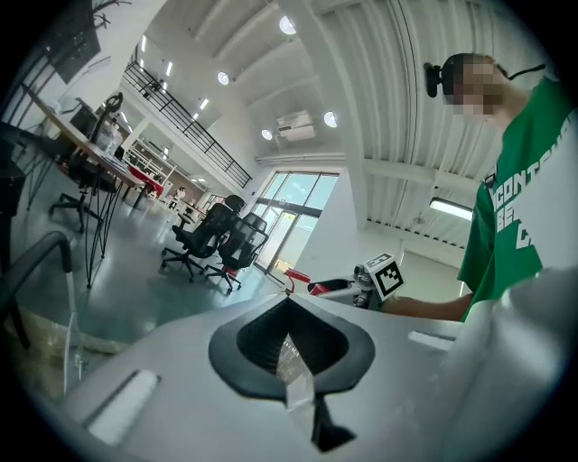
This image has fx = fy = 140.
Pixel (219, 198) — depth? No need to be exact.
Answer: 6.6 m
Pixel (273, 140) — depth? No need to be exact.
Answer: 5.9 m
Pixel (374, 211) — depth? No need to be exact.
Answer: 2.8 m
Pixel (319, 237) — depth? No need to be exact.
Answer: 3.8 m
